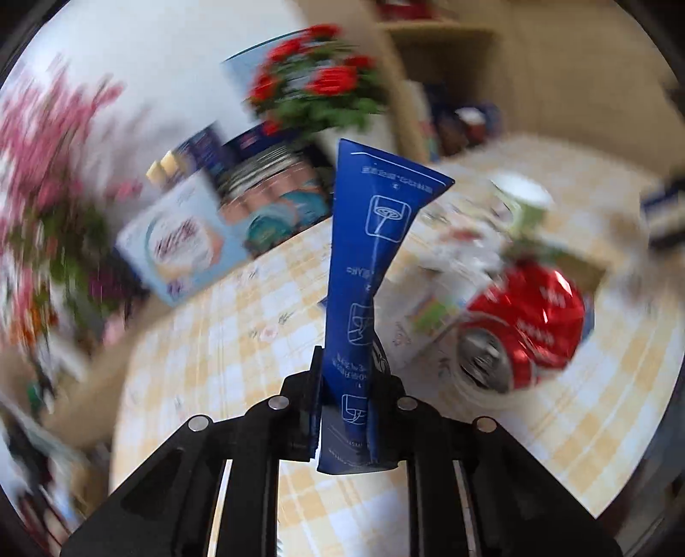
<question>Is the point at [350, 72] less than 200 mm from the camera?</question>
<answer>No</answer>
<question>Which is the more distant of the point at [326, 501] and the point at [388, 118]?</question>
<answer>The point at [388, 118]</answer>
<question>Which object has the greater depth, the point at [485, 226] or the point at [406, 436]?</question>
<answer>The point at [485, 226]</answer>
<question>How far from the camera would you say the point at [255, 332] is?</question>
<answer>334 mm</answer>
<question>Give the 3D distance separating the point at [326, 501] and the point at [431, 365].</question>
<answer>145 mm</answer>
